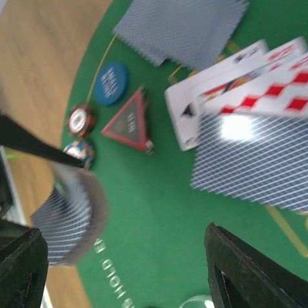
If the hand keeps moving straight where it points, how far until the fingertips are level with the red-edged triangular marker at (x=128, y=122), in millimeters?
Roughly 169 mm.
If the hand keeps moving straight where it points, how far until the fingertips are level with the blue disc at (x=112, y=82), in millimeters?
Roughly 213 mm.
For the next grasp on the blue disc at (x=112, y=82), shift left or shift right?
Confirmed: left.
